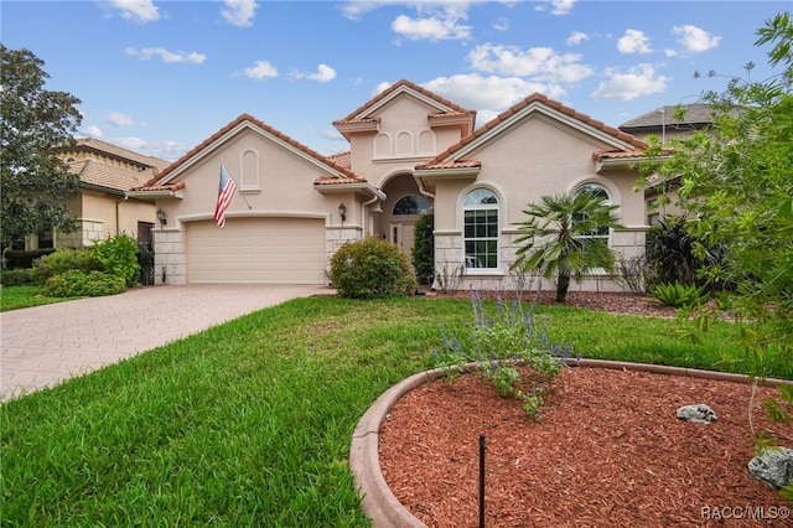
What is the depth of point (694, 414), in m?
2.992
